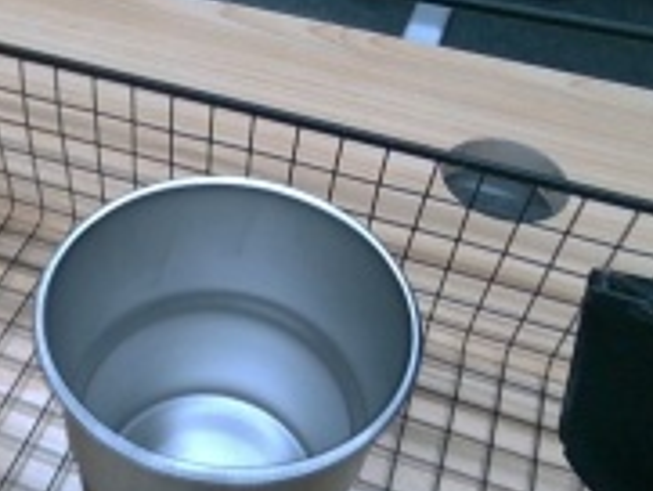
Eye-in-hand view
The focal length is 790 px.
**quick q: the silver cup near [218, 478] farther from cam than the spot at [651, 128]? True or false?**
False

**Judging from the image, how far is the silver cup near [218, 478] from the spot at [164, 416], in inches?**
4.1 in

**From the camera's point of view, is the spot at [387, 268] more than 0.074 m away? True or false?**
True

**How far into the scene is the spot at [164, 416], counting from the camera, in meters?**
0.232 m

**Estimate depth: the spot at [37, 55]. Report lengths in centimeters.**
23.3 cm

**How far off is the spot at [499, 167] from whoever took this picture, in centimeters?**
22.4 cm

